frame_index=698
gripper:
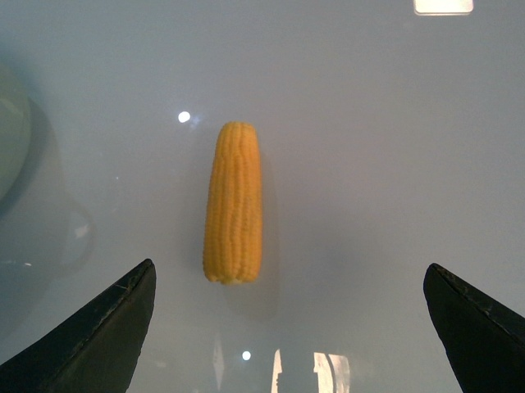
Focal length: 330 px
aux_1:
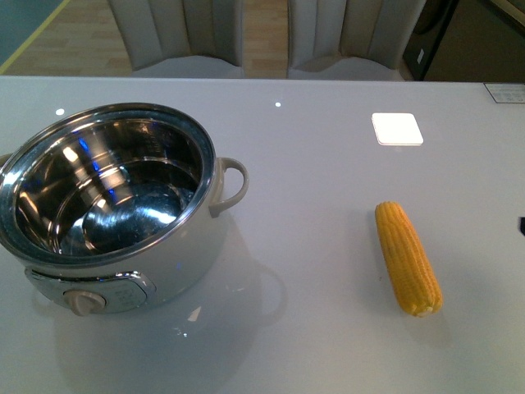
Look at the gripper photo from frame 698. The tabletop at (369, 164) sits 13 inches from the camera.
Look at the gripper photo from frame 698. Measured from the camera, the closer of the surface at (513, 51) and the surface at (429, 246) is the surface at (429, 246).
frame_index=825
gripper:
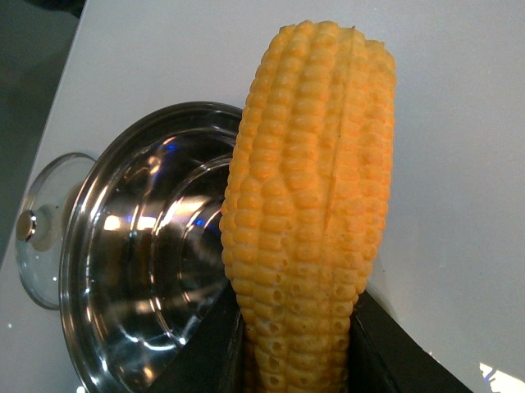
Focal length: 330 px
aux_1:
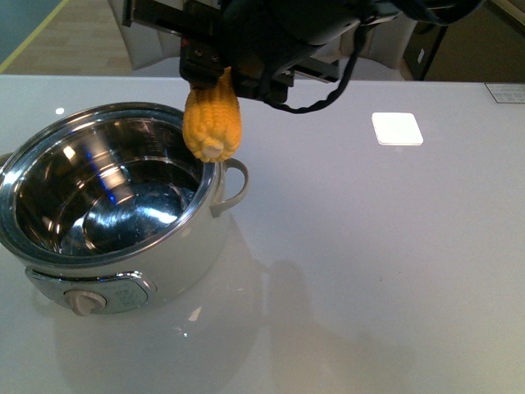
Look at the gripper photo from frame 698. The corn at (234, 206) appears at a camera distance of 11 inches.
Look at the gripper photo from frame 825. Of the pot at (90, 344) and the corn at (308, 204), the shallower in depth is the corn.
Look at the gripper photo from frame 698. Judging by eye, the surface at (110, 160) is 14 inches from the camera.
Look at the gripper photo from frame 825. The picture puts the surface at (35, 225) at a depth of 18 inches.
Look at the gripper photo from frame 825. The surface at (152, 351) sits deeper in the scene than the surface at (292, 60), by 9 inches.
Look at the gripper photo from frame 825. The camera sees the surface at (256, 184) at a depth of 3 inches.
